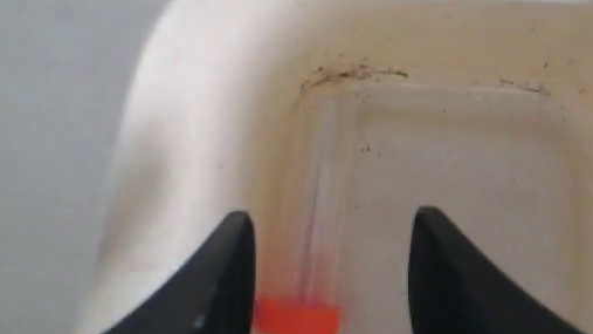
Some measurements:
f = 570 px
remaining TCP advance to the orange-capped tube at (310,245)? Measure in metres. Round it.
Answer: 0.12 metres
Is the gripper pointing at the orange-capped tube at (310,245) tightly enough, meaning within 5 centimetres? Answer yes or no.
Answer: No
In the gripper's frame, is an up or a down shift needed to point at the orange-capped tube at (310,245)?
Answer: Down
